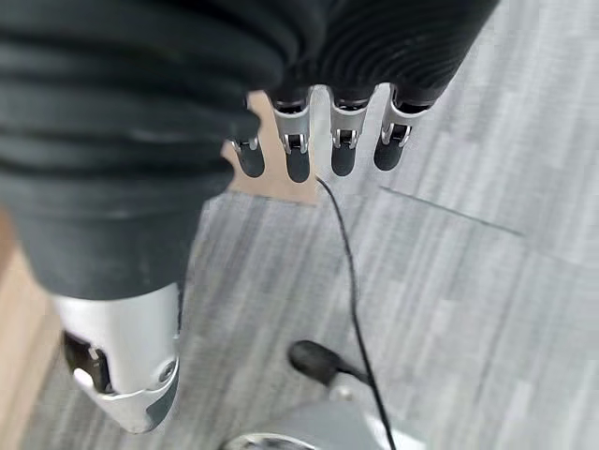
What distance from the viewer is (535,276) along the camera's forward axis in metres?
0.595

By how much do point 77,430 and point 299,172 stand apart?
2.472ft

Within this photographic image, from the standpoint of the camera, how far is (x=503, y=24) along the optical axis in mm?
634

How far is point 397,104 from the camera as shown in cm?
12.2

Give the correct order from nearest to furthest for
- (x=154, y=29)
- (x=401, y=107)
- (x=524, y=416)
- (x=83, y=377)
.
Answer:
(x=154, y=29), (x=83, y=377), (x=401, y=107), (x=524, y=416)

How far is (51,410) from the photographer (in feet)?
2.032

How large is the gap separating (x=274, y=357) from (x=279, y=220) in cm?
28.7

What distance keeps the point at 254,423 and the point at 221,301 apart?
254mm

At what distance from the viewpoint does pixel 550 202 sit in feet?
1.962

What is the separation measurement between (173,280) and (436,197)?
0.652m

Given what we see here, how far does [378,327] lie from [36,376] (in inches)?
27.37

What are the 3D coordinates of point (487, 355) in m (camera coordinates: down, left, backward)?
(0.232, -0.404, -0.587)

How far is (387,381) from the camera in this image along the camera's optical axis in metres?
0.594

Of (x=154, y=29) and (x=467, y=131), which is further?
(x=467, y=131)

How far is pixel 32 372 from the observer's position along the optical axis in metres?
0.574

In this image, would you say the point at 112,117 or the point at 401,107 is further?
the point at 401,107

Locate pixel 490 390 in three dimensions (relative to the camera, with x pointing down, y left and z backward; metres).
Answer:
(0.299, -0.408, -0.581)

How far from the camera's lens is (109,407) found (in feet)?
0.277

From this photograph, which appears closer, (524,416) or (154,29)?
(154,29)

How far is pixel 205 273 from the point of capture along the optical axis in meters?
0.638

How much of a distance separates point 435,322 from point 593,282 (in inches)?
13.17

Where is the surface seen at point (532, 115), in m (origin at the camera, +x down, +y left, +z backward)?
(-0.259, -0.519, -0.614)

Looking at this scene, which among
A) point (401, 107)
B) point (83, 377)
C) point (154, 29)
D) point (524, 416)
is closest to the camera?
point (154, 29)
